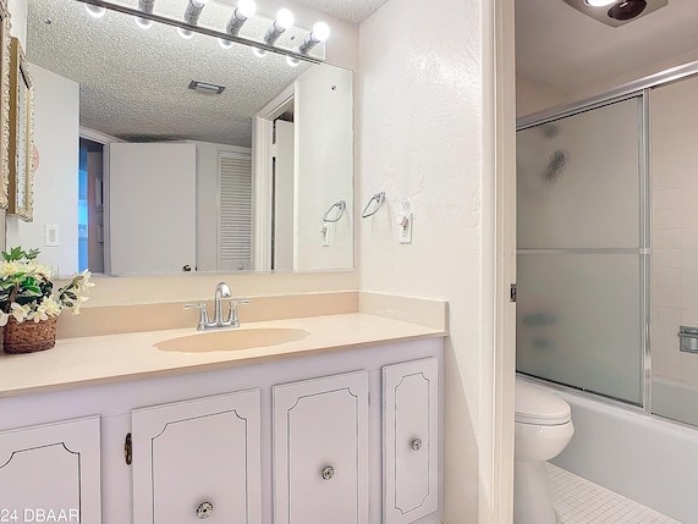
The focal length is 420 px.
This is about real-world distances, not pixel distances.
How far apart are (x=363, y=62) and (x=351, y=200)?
0.66m

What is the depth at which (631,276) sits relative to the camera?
216 centimetres

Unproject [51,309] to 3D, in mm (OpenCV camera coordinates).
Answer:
(-810, 129, 1179)

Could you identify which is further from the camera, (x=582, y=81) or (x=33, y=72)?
(x=582, y=81)

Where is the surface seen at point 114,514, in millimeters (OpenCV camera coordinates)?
(-534, 575, 995)

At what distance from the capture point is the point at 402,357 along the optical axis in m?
1.44

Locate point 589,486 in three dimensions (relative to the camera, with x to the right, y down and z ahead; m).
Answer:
(1.12, 1.04, 1.97)

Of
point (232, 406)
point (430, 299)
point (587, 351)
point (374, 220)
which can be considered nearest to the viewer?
point (232, 406)

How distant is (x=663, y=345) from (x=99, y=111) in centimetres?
317

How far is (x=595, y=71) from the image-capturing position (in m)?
2.55

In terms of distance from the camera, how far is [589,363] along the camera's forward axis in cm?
233

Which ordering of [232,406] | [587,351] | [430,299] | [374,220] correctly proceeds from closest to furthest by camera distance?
[232,406]
[430,299]
[374,220]
[587,351]

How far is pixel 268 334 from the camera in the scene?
161cm

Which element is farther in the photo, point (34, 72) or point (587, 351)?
point (587, 351)

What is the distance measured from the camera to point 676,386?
2417 millimetres

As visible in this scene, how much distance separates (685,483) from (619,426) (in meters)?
0.31

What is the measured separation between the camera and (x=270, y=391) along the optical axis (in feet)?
3.90

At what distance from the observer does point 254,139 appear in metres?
1.80

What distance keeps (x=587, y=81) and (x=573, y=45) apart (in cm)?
54

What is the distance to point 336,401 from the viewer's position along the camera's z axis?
1291mm

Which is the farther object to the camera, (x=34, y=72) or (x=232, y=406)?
(x=34, y=72)

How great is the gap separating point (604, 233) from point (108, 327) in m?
2.38

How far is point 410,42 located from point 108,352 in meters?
1.55
